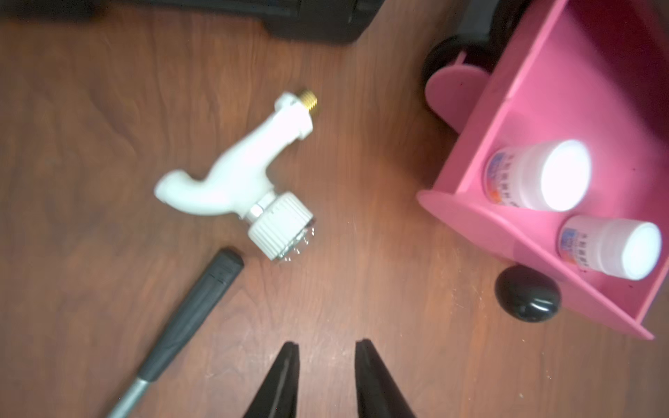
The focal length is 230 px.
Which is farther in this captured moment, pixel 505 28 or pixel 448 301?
pixel 448 301

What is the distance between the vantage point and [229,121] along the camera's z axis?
0.514 ft

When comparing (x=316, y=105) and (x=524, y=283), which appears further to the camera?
(x=316, y=105)

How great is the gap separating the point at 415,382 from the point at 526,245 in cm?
16.6

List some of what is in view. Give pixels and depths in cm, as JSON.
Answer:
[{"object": "white bent pipe fitting", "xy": [246, 181], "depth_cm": 13.9}]

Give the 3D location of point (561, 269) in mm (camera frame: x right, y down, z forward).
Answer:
(114, 26, 115)

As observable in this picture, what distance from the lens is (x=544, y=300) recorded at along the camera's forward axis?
125 millimetres

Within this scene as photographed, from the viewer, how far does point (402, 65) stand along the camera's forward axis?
19.6 centimetres

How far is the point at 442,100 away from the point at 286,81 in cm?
11.8

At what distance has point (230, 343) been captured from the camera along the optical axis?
161 millimetres

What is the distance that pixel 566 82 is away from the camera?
162 mm

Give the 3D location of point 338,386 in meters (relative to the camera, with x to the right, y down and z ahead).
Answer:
(0.007, 0.130, 0.187)

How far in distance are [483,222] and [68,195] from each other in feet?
0.740

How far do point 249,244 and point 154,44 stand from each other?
12.9 cm

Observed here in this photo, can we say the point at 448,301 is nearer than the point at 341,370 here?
No

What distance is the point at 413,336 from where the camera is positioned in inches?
8.23

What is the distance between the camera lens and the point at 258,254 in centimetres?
16.5

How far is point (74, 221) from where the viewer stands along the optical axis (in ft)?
0.440
